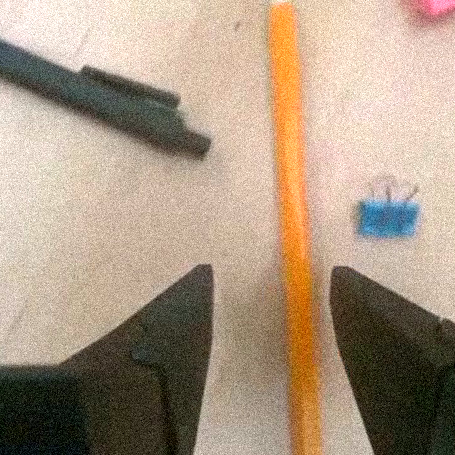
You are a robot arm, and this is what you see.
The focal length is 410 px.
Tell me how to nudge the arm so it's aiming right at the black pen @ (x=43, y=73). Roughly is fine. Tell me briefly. About 6 cm left and 6 cm up.
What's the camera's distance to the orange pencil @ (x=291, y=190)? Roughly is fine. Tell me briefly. I'd say 11 cm.
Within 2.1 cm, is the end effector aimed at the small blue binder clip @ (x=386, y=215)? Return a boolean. false
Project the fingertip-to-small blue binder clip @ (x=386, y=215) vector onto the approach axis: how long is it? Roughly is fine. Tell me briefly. It's 1 cm.
